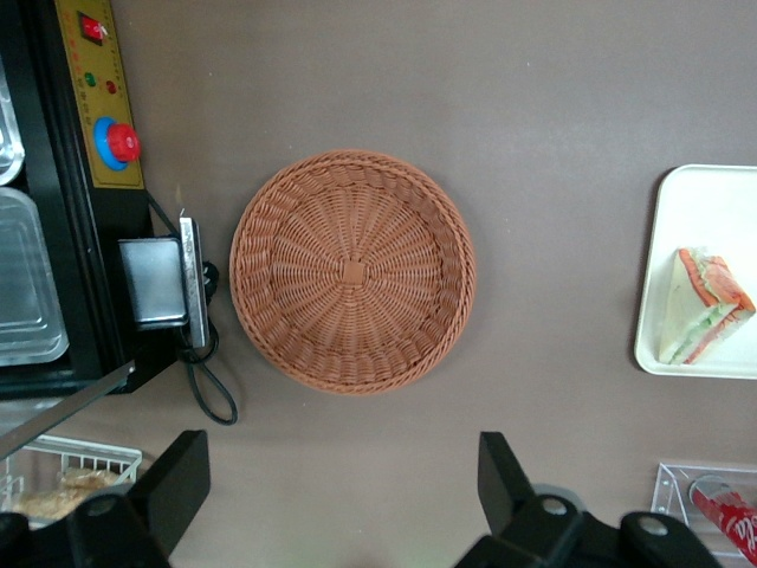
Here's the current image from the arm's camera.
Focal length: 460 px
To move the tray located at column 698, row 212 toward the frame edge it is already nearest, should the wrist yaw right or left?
Left.
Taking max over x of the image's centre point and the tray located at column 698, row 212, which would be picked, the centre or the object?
The object.
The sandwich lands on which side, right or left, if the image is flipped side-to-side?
Left.
